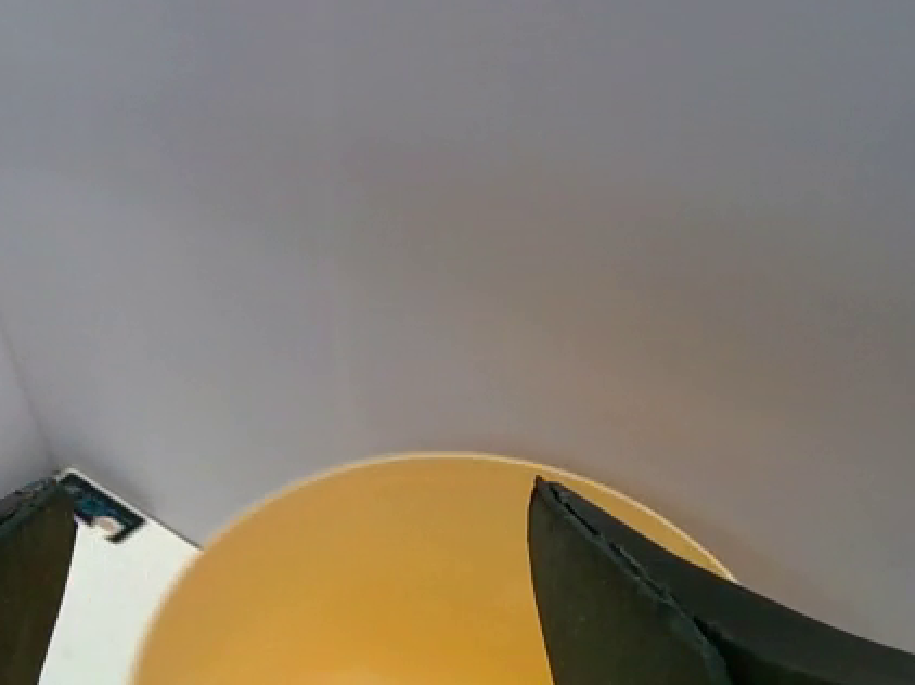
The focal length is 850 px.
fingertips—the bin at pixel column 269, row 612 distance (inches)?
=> 9.8
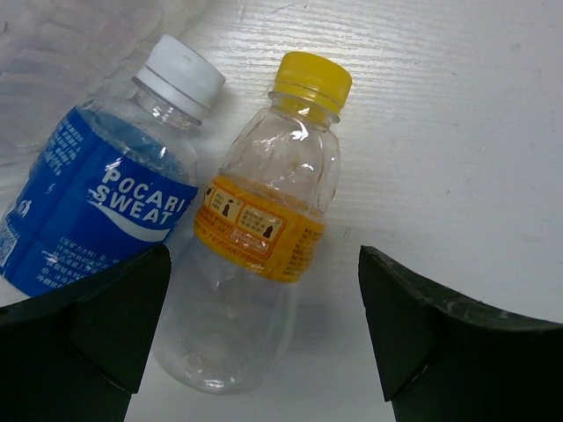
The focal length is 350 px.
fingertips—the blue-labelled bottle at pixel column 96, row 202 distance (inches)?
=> 2.7
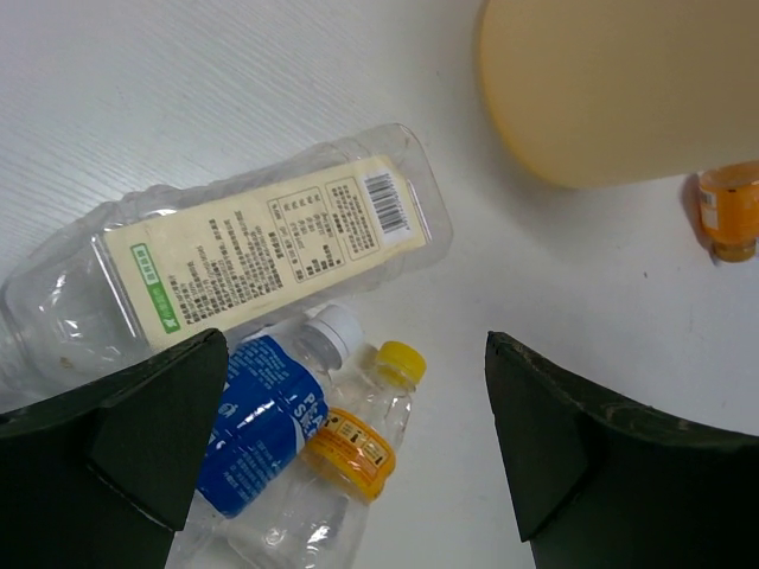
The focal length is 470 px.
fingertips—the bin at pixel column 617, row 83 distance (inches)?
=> 10.5
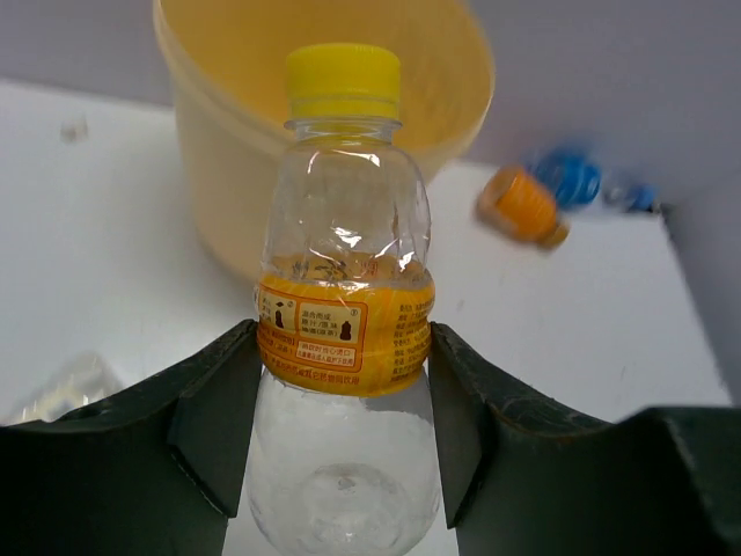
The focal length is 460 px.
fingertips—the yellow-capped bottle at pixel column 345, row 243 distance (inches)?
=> 1.4
